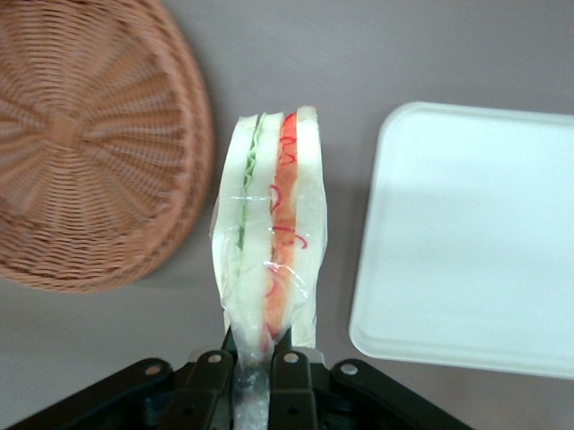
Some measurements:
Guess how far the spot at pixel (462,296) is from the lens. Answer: 36 cm
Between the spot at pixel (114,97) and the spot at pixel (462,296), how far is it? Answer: 39 cm
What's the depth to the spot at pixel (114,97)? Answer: 31 cm
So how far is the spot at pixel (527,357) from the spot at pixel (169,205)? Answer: 41 cm
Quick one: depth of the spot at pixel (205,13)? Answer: 30 cm
